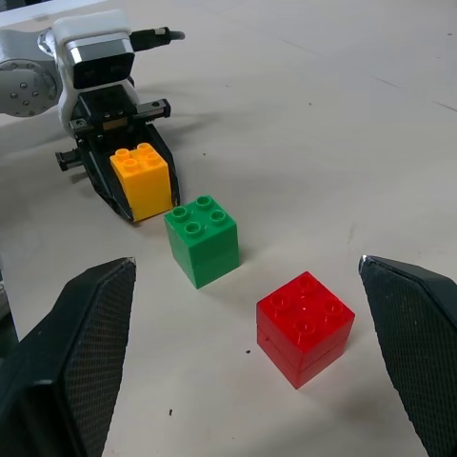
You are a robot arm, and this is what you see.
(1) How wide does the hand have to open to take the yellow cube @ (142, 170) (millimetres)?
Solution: I'd estimate 31 millimetres.
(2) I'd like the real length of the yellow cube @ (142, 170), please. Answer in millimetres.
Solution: It's about 46 millimetres long.
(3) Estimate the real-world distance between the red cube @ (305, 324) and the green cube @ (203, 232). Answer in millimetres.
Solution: ~72 millimetres
